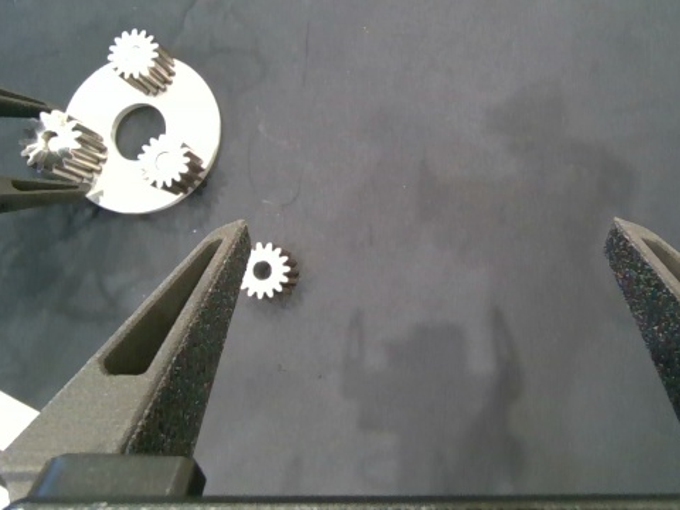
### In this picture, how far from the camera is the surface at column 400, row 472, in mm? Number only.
337

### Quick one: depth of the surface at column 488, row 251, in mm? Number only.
344

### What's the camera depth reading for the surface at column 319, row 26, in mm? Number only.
395

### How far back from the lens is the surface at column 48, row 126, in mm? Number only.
368

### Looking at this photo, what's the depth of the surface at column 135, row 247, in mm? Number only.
401

